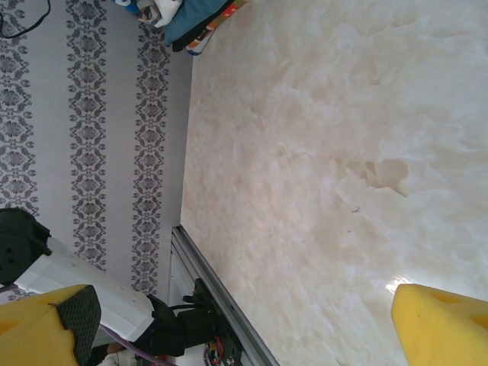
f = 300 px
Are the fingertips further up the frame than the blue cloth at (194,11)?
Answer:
No.
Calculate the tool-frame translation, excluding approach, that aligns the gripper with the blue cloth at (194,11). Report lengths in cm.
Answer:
It's 7.0cm left and 11.2cm up in the gripper's frame.
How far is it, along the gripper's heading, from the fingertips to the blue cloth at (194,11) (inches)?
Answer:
I'd say 16.6in.
